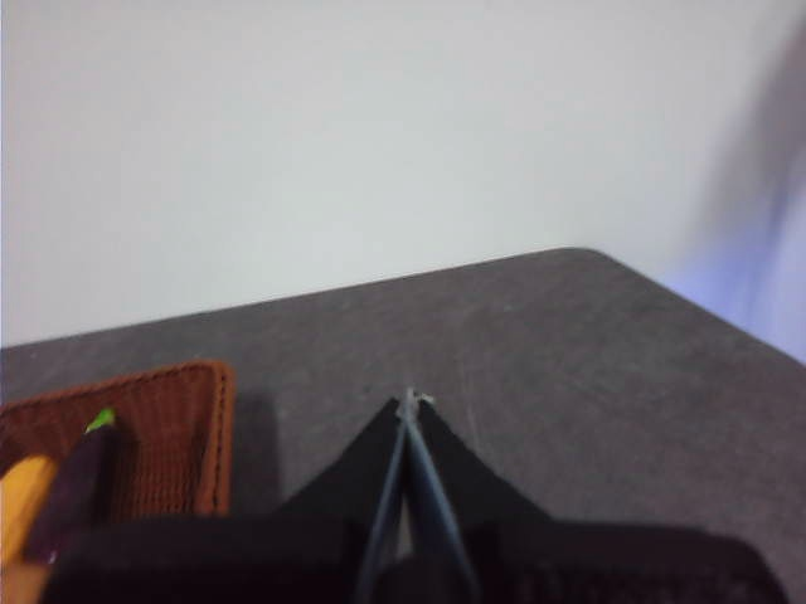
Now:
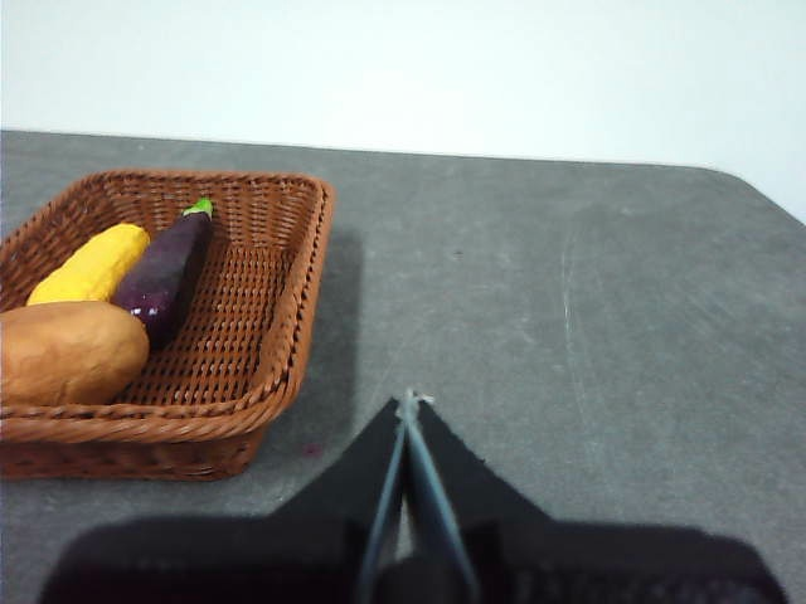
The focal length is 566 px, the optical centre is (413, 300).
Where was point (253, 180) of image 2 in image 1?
[151, 378]
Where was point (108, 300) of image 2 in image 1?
[22, 552]
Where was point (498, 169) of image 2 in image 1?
[388, 292]
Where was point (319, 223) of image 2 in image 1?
[221, 409]
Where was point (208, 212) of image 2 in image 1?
[110, 422]
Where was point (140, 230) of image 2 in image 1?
[44, 462]
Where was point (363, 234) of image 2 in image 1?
[271, 395]
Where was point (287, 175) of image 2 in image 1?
[184, 364]
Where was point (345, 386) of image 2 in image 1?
hidden
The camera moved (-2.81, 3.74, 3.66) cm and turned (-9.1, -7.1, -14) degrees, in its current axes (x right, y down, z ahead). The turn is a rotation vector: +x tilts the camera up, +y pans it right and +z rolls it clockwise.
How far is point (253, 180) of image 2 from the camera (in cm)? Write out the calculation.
Same point in image 1: (151, 378)
Lens distortion: small
With the camera's turn undone = (151, 378) rotated by (9.1, 7.1, 14) degrees = (232, 233)
Disparity in y = 233 − 180 = 53 px
Pixels from centre = 233 − 300 = -67 px
Depth = (focal length × move down − pixels from centre × move ahead) ÷ disparity = (566 × 3.74 − (-67) × 3.66) ÷ 53 = (2116.84 − (-245.22)) ÷ 53 = 2362.06 ÷ 53 = 44.6 cm
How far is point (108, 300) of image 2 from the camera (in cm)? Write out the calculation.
Same point in image 1: (22, 552)
Lens distortion: small
With the camera's turn undone = (22, 552) rotated by (9.1, 7.1, 14) degrees = (98, 357)
Disparity in y = 357 − 300 = 57 px
Pixels from centre = 357 − 300 = 57 px
Depth = (focal length × move down − pixels from centre × move ahead) ÷ disparity = (566 × 3.74 − 57 × 3.66) ÷ 57 = (2116.84 − 208.62) ÷ 57 = 1908.22 ÷ 57 = 33.5 cm
